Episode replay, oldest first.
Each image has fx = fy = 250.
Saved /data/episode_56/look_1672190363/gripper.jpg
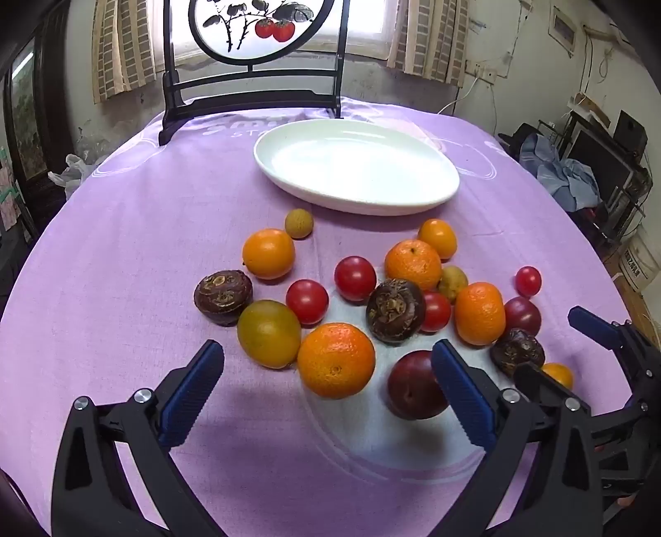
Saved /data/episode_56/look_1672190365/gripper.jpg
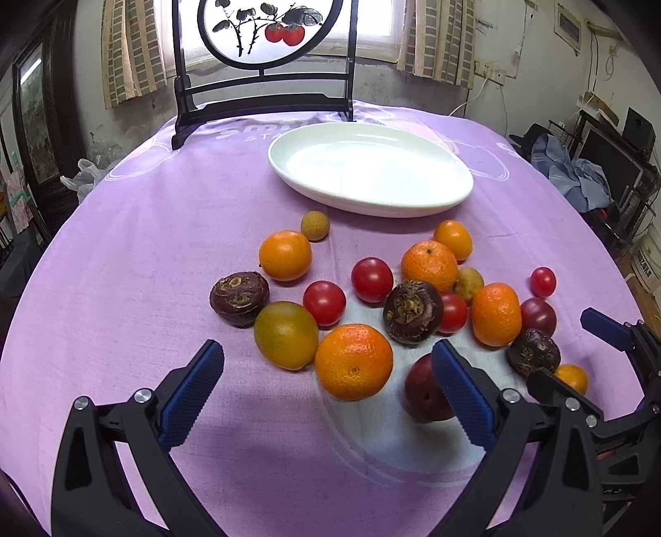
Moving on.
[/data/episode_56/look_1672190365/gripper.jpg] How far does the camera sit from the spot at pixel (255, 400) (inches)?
5.2 inches
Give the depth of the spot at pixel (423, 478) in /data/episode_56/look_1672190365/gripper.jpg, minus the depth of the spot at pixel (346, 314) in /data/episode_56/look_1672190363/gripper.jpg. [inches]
-3.0 inches
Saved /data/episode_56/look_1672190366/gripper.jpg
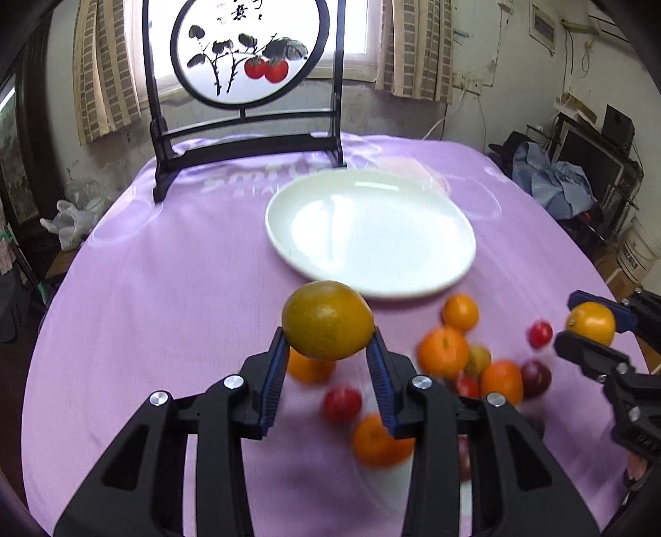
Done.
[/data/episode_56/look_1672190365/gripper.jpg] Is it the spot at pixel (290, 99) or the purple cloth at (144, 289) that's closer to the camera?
the purple cloth at (144, 289)
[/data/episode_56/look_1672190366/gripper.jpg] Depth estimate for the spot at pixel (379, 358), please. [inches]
3.6 inches
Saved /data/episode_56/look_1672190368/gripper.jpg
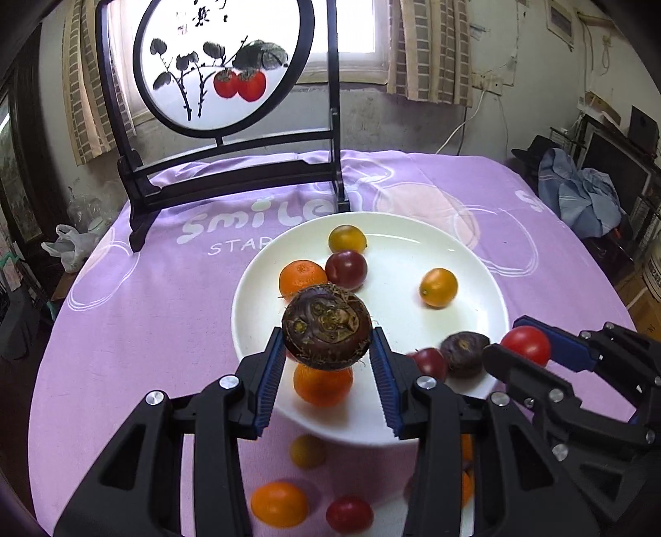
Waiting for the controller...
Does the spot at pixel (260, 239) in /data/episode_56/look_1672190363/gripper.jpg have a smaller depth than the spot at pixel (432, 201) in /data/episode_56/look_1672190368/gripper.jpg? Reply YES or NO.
YES
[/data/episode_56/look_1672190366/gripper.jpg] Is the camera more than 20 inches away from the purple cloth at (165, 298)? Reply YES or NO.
NO
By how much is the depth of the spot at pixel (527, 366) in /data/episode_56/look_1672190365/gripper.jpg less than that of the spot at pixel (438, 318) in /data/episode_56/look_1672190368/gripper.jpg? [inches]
4.0 inches
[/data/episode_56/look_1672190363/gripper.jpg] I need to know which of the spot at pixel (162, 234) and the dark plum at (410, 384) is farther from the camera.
the spot at pixel (162, 234)
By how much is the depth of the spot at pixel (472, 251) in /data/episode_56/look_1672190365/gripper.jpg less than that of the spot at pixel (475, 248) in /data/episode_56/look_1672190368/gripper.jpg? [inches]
2.7 inches
